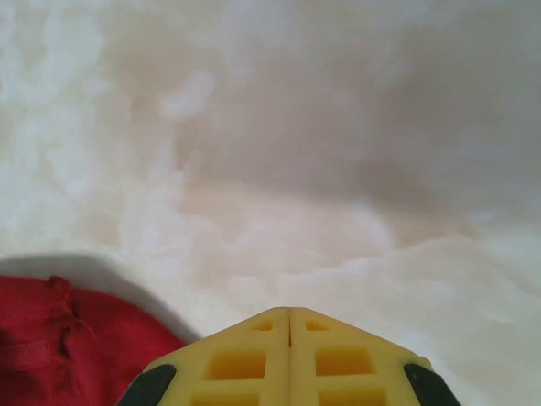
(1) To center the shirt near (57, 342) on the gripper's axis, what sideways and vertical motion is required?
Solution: Left by 0.092 meters, down by 0.044 meters.
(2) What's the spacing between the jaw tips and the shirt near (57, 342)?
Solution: 0.107 meters.
